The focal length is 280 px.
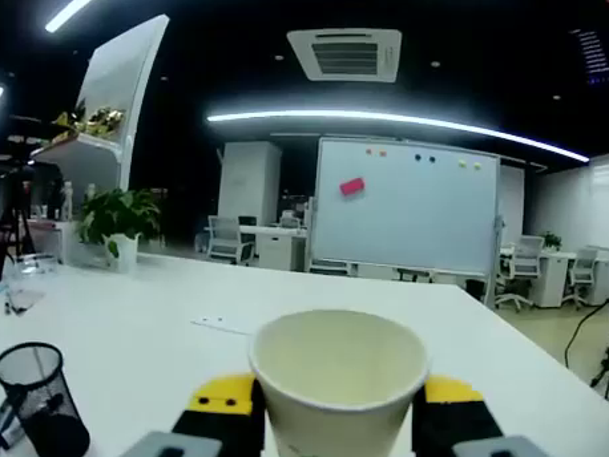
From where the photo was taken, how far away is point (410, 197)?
3.962 ft

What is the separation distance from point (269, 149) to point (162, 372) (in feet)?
18.781

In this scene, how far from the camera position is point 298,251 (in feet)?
11.671

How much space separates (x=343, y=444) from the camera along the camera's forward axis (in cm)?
7.4

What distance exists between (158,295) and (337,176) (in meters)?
0.932

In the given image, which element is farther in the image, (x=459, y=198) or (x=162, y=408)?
(x=459, y=198)

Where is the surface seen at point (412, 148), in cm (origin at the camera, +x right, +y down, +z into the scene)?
(49.8, -38.3, 120.7)

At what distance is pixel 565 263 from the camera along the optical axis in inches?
97.75

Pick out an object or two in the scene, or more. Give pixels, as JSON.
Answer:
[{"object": "pen holder", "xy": [41, 401]}]

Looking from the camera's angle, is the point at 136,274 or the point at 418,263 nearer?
the point at 136,274

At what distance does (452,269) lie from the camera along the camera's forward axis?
115.7cm

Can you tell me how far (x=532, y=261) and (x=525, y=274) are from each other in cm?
21.1

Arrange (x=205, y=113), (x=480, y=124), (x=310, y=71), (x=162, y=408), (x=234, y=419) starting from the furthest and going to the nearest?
(x=205, y=113) > (x=480, y=124) > (x=310, y=71) > (x=162, y=408) > (x=234, y=419)

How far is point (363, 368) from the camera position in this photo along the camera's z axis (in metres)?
0.112

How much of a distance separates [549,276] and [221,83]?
4960mm

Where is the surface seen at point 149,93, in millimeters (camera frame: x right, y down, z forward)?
(-2256, -1928, 3233)

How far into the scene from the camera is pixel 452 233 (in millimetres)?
1155

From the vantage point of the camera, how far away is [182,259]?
47.13 inches
